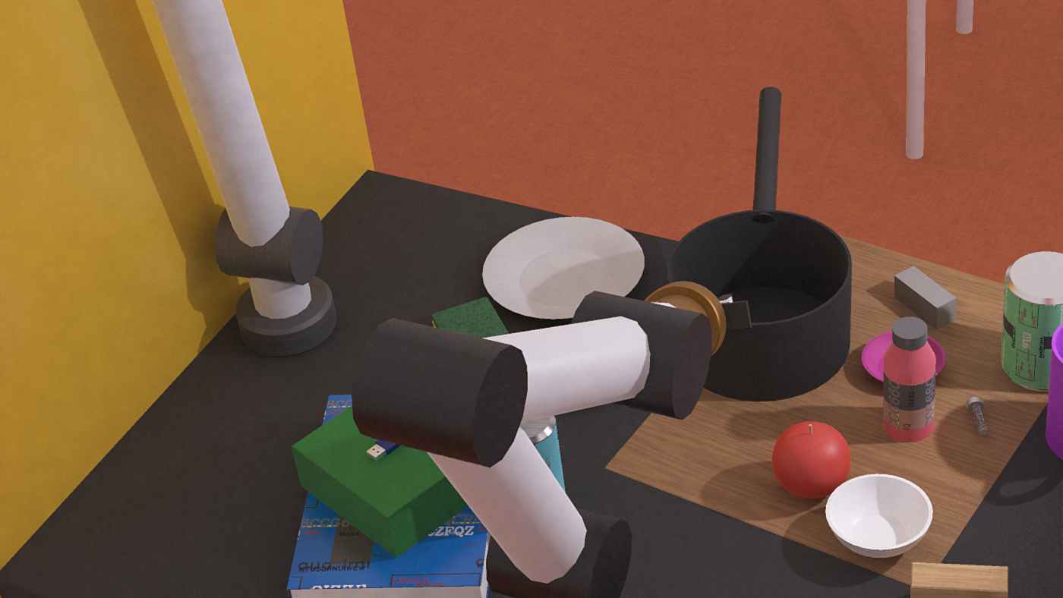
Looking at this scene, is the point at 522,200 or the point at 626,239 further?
the point at 522,200

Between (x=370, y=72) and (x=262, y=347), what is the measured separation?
5.799 feet

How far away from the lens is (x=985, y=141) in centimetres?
339.5

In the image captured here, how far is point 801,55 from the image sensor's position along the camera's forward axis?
3646 millimetres

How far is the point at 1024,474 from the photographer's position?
1.819m

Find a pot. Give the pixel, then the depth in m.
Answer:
(774, 285), 2.043 m

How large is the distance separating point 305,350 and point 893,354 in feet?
1.908

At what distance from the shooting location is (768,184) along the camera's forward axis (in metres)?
2.014

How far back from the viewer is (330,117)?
2187 mm

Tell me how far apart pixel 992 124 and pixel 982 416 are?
1651 mm

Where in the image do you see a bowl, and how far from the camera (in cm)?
(878, 514), 179.4 cm

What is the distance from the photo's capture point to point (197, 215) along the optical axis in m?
2.011

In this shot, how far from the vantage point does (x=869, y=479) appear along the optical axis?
70.58 inches

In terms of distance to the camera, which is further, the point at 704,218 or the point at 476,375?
the point at 704,218

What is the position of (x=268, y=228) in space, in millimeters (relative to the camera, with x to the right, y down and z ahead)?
(-247, -67, 1965)

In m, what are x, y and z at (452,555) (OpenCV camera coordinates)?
(-0.067, 0.217, 1.768)

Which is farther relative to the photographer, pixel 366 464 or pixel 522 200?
pixel 522 200

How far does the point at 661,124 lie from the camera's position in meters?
3.529

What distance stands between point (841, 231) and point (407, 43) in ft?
3.191
